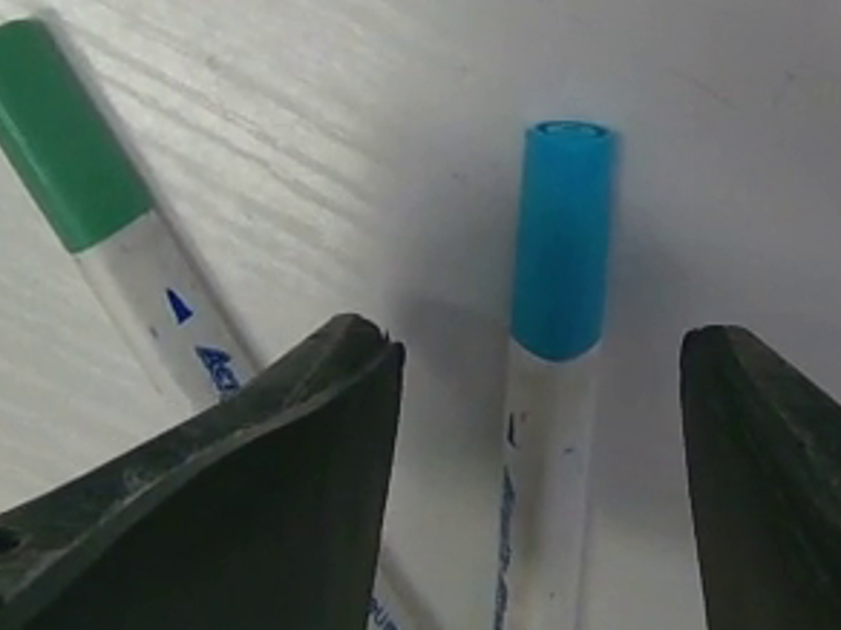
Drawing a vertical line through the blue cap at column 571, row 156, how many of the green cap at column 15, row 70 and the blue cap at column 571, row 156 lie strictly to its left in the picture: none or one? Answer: one
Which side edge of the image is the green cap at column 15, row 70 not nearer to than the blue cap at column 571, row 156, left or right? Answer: right
